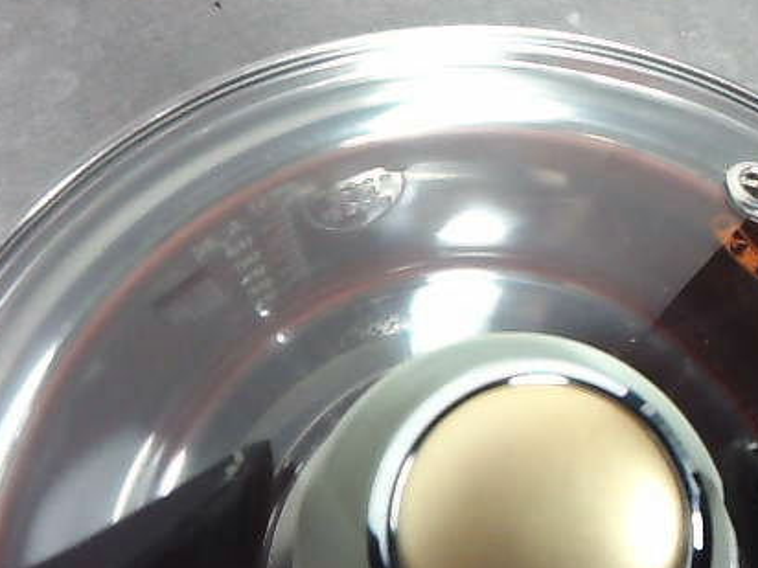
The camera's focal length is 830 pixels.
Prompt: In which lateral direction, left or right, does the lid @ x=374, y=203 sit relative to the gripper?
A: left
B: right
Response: A

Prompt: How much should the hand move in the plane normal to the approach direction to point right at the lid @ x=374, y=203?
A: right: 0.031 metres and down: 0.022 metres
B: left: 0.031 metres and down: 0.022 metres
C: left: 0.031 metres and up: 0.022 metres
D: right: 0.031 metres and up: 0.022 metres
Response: C

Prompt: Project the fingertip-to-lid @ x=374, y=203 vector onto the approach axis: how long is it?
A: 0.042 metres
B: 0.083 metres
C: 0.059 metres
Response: B

